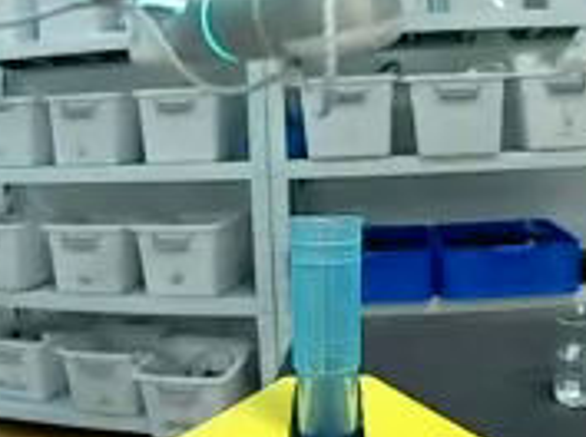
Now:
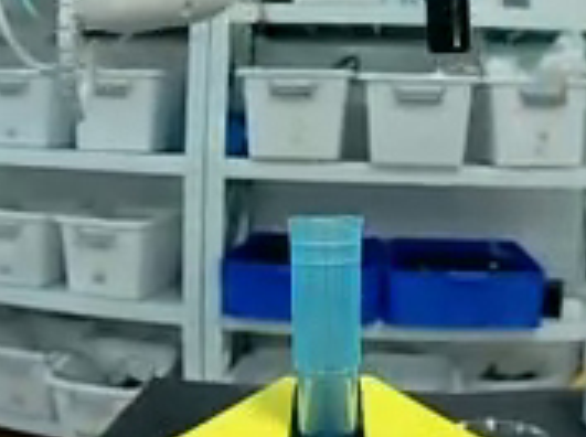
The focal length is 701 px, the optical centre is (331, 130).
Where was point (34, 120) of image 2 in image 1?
[104, 140]
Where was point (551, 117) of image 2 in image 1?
[574, 103]
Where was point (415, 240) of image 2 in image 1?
[459, 223]
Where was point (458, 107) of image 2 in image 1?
[492, 100]
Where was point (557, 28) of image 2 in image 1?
[575, 23]
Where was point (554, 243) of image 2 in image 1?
[584, 216]
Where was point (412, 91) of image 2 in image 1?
[451, 89]
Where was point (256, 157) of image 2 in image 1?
[315, 158]
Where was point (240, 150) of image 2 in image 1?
[300, 153]
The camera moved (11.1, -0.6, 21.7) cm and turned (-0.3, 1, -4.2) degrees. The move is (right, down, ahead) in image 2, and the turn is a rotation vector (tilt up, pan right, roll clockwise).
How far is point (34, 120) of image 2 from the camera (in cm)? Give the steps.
Same point in image 1: (104, 140)
Lens distortion: too large to triangulate
Estimated depth ≈ 195.5 cm
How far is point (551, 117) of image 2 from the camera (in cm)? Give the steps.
Same point in image 1: (574, 103)
Lens distortion: too large to triangulate
Estimated depth ≈ 173.9 cm
